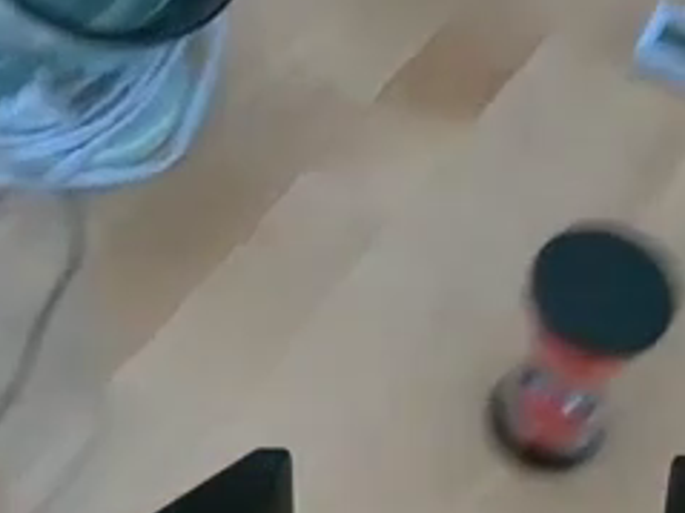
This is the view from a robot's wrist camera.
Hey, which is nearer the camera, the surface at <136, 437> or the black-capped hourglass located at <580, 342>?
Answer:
black-capped hourglass located at <580, 342>
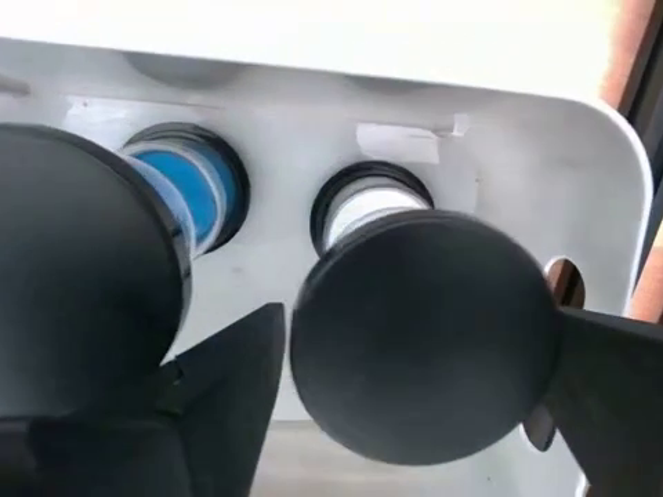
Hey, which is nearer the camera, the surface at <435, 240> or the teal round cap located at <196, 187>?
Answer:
surface at <435, 240>
